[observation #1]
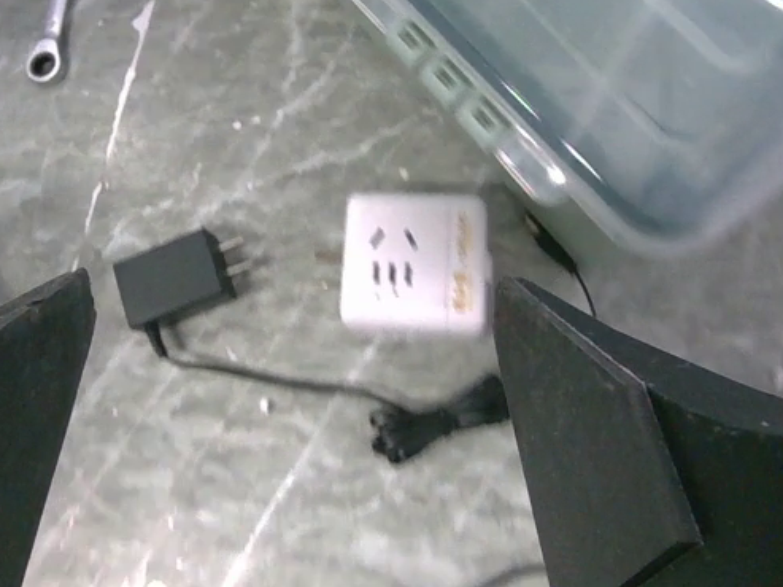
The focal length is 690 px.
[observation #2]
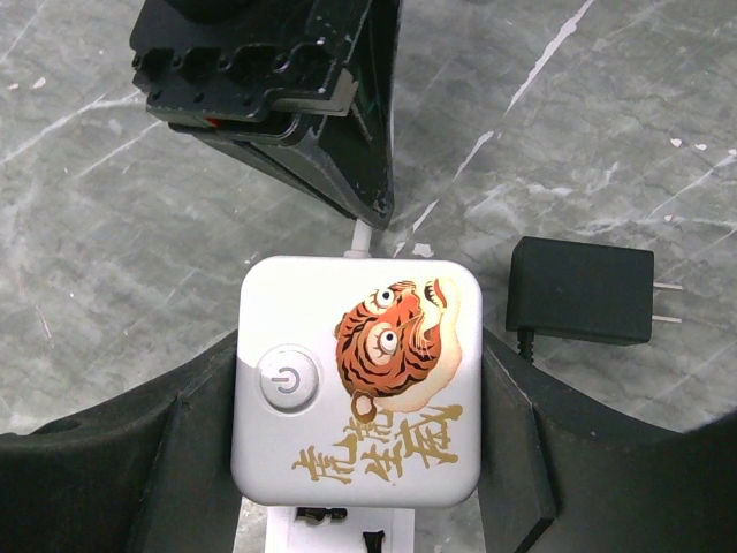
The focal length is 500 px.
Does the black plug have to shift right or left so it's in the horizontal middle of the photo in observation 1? right
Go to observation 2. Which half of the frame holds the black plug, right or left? right
